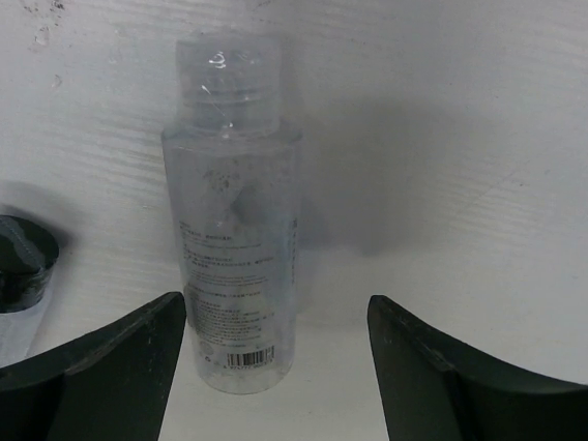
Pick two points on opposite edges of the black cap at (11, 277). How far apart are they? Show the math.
Actual size ≈ 3.3 cm
Endpoints: (11, 216), (11, 312)
Size in pixels = 312 − 216 = 96 px
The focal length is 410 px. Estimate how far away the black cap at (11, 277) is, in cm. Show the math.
Distance from the camera = focal length × actual size ÷ size in pixels = 410 × 3.3 ÷ 96 = 14.1 cm
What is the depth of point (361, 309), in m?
0.18
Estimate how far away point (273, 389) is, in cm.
20.8
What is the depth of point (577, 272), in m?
0.17
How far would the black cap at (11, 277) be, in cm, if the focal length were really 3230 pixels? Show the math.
Distance from the camera = focal length × actual size ÷ size in pixels = 3230 × 3.3 ÷ 96 = 111.0 cm
